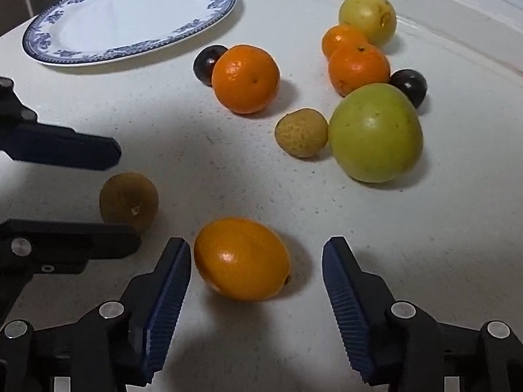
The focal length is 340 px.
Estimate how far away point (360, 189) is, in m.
0.17
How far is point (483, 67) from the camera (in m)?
0.27
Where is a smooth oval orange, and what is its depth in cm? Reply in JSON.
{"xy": [242, 259], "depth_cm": 11.3}
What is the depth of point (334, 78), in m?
0.21
